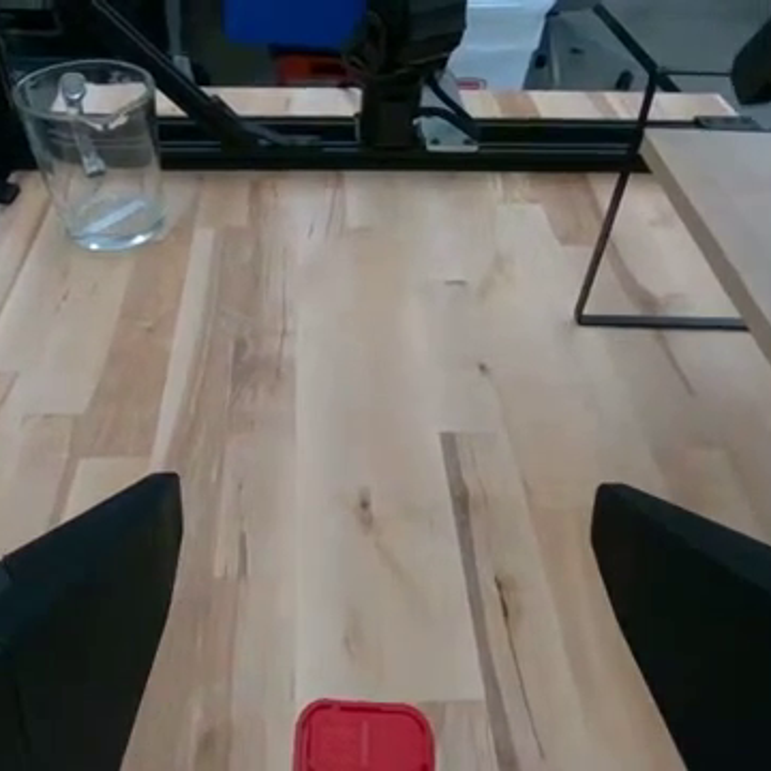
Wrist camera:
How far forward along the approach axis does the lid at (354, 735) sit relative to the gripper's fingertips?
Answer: 8.7 centimetres
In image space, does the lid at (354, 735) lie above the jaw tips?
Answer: no
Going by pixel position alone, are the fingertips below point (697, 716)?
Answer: no
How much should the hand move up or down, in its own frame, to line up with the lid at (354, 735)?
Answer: down by 14.0 centimetres
